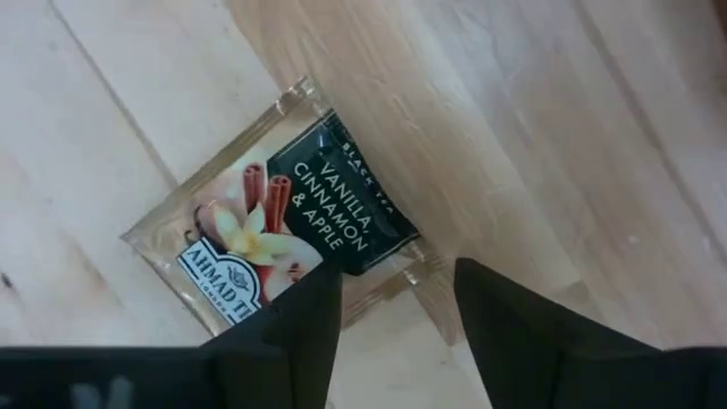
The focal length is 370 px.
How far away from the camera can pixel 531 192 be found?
9.2 cm

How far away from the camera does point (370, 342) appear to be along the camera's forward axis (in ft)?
0.343

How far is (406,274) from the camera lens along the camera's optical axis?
0.099 metres

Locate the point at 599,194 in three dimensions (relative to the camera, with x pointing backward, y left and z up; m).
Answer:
(-0.090, -0.057, 0.003)

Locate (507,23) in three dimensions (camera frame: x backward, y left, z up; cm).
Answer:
(-8.4, -3.3, 4.2)

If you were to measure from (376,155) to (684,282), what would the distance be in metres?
0.084

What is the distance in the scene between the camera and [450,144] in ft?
0.299

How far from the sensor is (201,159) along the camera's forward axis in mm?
99

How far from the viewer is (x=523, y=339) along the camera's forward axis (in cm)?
7.0

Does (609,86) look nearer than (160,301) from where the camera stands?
Yes

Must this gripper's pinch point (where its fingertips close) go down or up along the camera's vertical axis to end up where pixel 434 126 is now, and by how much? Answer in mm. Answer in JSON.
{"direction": "up", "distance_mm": 38}

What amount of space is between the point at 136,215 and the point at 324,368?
0.069m

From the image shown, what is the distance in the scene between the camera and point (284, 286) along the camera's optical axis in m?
0.101

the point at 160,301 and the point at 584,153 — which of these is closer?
the point at 584,153

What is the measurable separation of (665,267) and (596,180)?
0.029 m

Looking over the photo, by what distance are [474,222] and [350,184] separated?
0.033 metres

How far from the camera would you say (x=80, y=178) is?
0.104m

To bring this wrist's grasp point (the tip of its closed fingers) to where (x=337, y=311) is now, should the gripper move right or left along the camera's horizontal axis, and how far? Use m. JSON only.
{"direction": "left", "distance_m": 0.018}

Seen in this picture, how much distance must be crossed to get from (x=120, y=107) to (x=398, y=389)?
11.0 centimetres

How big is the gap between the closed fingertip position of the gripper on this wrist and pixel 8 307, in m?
0.124

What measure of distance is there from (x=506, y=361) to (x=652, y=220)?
52 mm

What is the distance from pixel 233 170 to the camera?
0.315ft

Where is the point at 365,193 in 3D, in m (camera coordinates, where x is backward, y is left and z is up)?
(-0.094, 0.000, 0.004)

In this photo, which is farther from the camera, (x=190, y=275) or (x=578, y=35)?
(x=190, y=275)

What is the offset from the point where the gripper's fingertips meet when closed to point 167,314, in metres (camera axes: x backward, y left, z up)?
(0.000, 0.070, -0.013)
